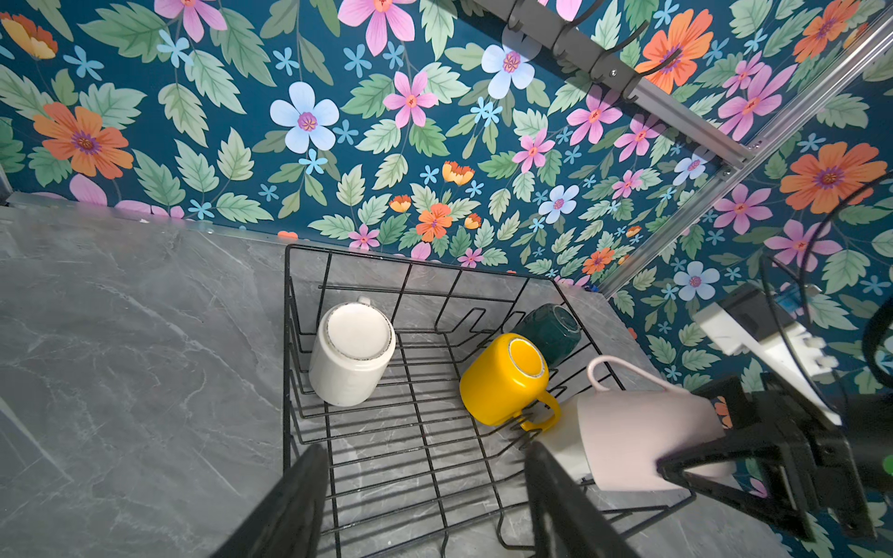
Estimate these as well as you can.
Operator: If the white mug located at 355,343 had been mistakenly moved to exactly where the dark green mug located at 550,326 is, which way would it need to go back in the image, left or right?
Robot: left
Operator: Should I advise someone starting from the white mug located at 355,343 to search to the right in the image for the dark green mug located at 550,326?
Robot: yes
